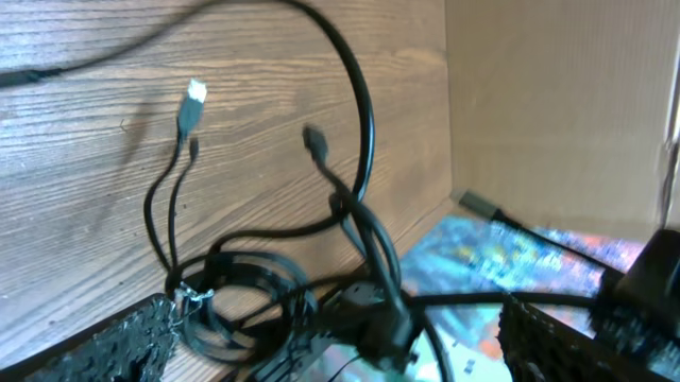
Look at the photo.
<question>How much distance separates the camera from the spot at (570, 79)? In millimeters, please. Number only.</question>
<answer>712</answer>
<question>How much distance separates the camera from the spot at (598, 71)? In millimeters, please. Number only.</question>
<answer>680</answer>
<question>How much distance separates the camera from the spot at (522, 220)? In millimeters, please. Number only.</question>
<answer>867</answer>
<question>How much distance separates the camera from the spot at (218, 220)? In millimeters, please. Number only.</question>
<answer>402</answer>
<question>How much distance separates the camera from the spot at (187, 260)? In millimeters, please. Number only.</question>
<answer>377</answer>
